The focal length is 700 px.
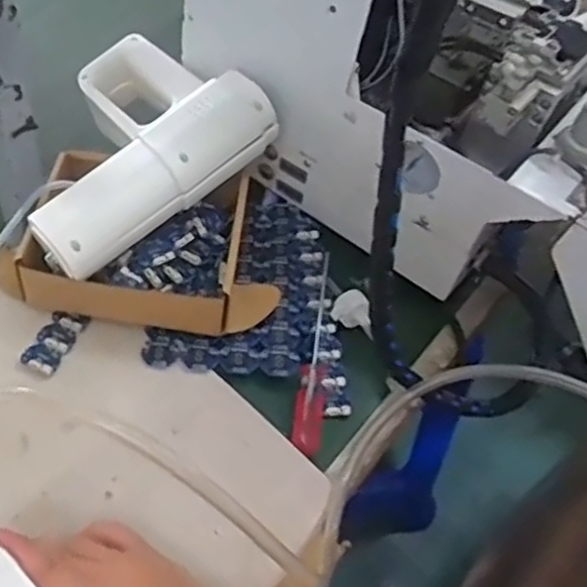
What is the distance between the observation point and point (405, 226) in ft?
1.879

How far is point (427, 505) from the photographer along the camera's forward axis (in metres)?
1.209

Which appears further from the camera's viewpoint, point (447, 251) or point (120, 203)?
point (447, 251)

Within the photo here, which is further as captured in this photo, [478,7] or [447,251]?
[447,251]

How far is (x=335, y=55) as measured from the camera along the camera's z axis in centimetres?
50.6

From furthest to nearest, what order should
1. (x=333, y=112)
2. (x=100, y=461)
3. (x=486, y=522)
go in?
1. (x=486, y=522)
2. (x=333, y=112)
3. (x=100, y=461)

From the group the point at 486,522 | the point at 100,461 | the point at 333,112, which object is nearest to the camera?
the point at 100,461

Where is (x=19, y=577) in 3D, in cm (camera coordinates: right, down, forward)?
(-15.2, 15.6, 38.8)

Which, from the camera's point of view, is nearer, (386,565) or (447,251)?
(447,251)

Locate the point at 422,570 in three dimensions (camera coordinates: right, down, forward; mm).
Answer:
(192, 430, 1221)

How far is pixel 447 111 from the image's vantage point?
22.60 inches

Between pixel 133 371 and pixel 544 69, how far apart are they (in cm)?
36.6

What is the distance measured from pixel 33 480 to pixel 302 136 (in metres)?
0.334

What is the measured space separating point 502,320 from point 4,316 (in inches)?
16.17

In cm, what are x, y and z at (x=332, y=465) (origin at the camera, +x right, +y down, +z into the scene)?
(2.4, 11.9, 52.7)

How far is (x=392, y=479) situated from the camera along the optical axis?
1.179m

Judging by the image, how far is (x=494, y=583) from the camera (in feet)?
3.040

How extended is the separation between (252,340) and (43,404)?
16.4 cm

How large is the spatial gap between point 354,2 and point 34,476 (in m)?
0.390

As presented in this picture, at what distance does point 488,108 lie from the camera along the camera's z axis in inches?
19.47

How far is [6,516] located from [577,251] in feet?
1.348

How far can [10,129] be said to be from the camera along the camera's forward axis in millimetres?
476

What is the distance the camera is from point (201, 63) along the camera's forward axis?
1.906 ft
